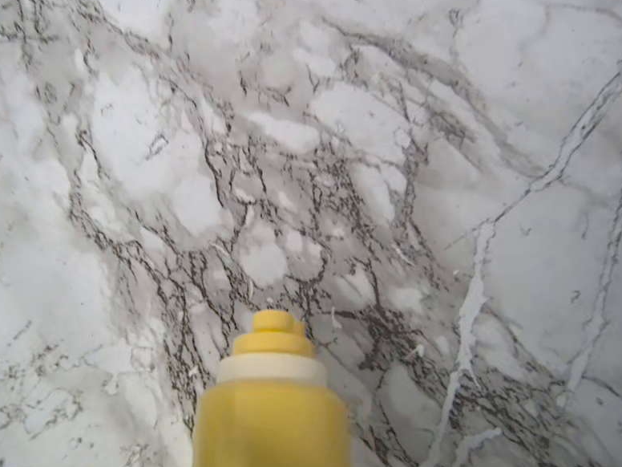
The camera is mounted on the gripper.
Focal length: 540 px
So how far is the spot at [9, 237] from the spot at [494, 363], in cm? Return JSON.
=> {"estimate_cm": 23.3}
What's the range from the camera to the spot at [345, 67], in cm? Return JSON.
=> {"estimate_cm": 31.5}
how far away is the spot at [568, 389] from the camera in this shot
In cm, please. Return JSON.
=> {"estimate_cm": 25.5}
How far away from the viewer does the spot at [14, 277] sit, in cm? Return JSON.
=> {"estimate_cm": 23.8}
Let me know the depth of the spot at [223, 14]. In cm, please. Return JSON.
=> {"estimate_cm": 32.1}
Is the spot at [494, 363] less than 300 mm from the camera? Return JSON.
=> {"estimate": true}
